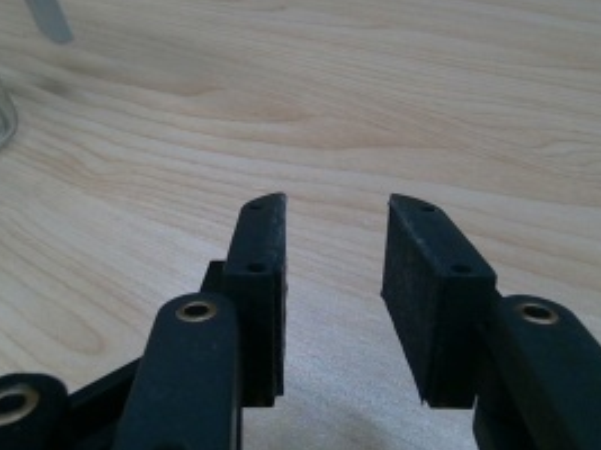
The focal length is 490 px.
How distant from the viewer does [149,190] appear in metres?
0.20

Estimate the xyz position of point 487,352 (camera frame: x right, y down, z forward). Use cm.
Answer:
(2.9, 2.0, 7.5)

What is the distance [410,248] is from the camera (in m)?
0.09

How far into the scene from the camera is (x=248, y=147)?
0.21 metres

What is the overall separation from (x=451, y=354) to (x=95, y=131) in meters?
0.20

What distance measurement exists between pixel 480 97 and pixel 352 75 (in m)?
0.07

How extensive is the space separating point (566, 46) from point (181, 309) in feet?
0.92

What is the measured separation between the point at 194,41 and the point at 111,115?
0.08 m

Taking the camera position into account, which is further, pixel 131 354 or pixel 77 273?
pixel 77 273

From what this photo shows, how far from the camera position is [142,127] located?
224 mm

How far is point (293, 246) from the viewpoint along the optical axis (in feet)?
0.57

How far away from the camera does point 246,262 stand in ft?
0.27

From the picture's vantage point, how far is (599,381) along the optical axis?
5.9 cm

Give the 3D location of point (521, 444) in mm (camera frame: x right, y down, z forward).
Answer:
(30, 30, 68)

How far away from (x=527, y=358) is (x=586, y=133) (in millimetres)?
192

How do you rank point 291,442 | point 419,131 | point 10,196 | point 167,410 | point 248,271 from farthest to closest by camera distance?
point 419,131 → point 10,196 → point 291,442 → point 248,271 → point 167,410

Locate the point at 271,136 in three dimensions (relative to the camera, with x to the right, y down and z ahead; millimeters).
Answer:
(-13, -40, 219)

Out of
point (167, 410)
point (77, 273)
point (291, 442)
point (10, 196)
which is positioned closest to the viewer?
point (167, 410)

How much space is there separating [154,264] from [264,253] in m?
0.10

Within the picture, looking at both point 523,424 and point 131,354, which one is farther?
point 131,354

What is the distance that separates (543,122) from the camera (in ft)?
0.73

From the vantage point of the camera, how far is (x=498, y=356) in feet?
0.23

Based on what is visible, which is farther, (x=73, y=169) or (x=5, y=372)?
(x=73, y=169)
